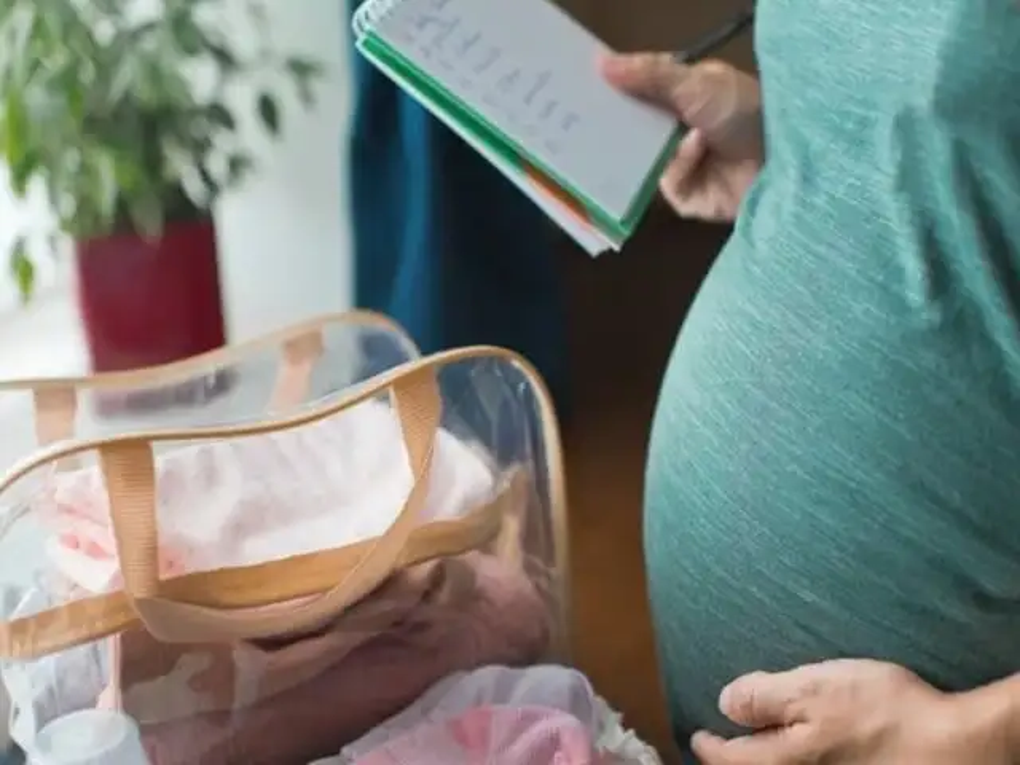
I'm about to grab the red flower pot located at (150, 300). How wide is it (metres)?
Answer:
0.169 m
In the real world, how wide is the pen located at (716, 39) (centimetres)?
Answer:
1.1 cm
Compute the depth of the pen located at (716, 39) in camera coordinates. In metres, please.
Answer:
1.411 m
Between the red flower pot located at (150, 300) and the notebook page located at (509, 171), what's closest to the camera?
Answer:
the notebook page
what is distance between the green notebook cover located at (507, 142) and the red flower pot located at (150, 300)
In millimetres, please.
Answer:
679 mm
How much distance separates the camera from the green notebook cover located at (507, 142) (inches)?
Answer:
52.6 in
